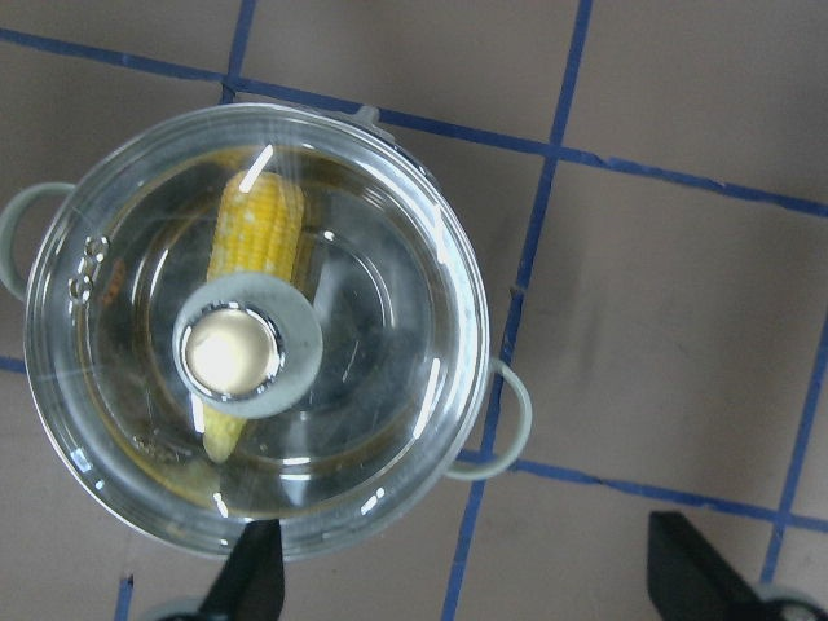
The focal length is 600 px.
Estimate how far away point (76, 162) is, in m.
0.438
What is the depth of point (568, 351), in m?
0.451
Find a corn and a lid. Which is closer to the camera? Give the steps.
Corn: pixel (260, 220), depth ≈ 34.8 cm
Lid: pixel (256, 322), depth ≈ 25.7 cm
Comparison: 25.7 < 34.8
Closer: lid
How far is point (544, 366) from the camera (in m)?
0.451
